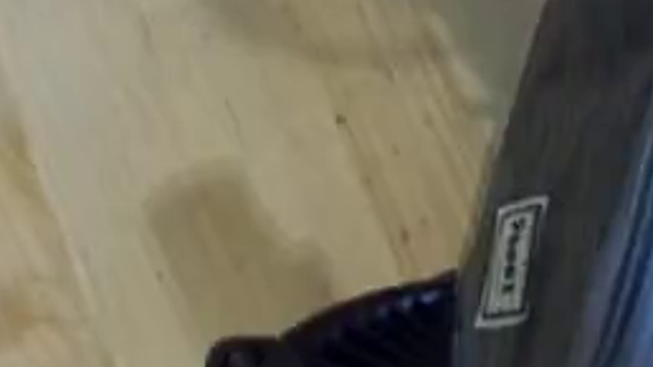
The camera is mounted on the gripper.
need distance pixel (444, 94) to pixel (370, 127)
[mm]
Around 28 millimeters.
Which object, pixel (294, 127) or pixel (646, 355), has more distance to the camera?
Pixel (294, 127).
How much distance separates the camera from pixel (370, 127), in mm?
Around 313 millimeters.
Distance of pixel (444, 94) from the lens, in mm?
Around 317 millimeters.
